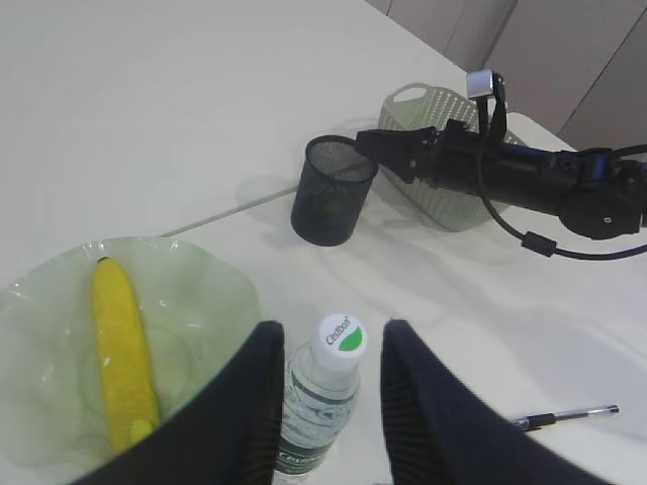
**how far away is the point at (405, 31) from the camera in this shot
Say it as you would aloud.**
One hundred eight centimetres

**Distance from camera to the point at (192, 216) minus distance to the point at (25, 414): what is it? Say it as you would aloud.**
Twenty-two centimetres

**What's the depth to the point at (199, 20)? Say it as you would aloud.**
Ninety-one centimetres

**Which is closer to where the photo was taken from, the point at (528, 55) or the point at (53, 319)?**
The point at (53, 319)

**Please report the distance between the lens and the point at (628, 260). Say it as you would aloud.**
Seventy centimetres

